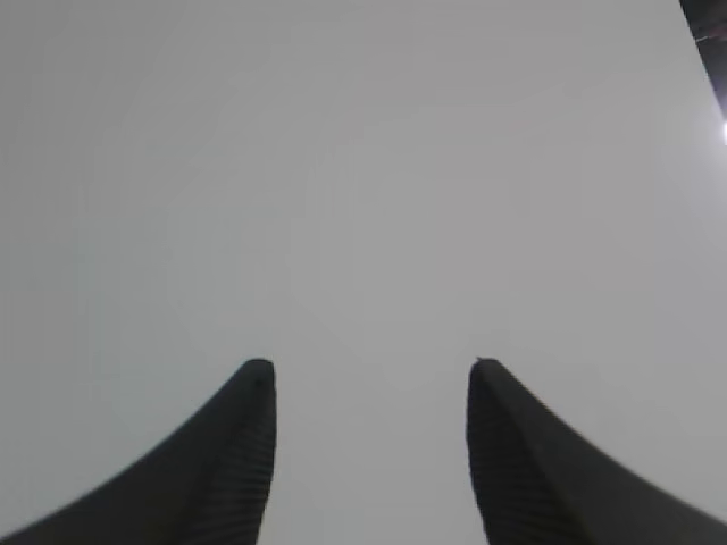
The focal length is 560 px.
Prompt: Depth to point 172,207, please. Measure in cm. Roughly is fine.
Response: ~39 cm.

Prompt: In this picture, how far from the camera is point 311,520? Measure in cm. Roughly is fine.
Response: ~36 cm.

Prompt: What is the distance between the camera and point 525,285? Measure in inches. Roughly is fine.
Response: ~18 in.

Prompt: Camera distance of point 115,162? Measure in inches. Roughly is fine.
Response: ~15 in.

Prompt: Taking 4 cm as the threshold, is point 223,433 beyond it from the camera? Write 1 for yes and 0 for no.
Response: 1

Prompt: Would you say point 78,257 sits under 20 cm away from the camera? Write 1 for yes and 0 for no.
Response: 0

